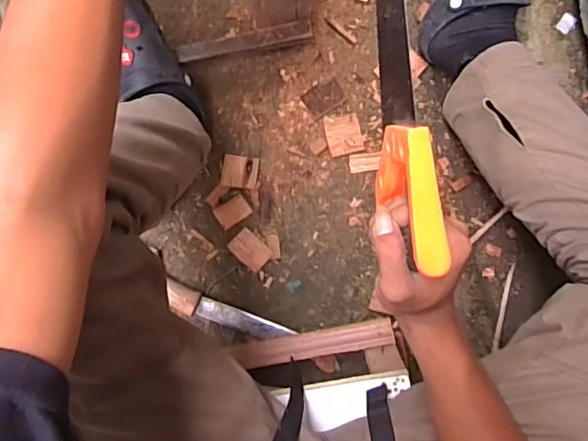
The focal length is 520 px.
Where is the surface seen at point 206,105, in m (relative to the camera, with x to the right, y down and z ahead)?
(-0.135, -0.177, 0.809)

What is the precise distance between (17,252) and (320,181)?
599 mm

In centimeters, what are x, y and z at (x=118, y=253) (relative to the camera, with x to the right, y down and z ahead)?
(-12.2, 2.3, 36.3)

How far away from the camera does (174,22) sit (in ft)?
2.665

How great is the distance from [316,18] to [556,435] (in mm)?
630

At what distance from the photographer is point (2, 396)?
20.7cm

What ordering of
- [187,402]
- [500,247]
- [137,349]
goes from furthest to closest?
[500,247], [187,402], [137,349]

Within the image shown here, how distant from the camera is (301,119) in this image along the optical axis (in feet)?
2.630

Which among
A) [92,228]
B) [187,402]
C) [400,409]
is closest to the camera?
[92,228]

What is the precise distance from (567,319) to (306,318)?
39.1 centimetres

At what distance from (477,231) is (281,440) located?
0.462m

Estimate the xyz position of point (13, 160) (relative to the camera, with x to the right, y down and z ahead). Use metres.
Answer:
(-0.133, -0.028, 0.248)

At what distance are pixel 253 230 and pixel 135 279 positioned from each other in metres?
0.437

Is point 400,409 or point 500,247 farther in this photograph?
point 500,247

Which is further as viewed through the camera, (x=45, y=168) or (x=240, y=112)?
(x=240, y=112)

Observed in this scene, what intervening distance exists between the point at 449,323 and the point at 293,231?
415 millimetres

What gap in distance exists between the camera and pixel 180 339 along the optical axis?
42.0 cm

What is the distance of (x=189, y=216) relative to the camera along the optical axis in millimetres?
816

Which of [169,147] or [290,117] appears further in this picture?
[290,117]

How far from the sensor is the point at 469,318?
0.793 meters

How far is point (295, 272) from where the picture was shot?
0.811 metres

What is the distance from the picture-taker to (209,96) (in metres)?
0.807

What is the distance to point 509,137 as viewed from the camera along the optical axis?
62.4 centimetres
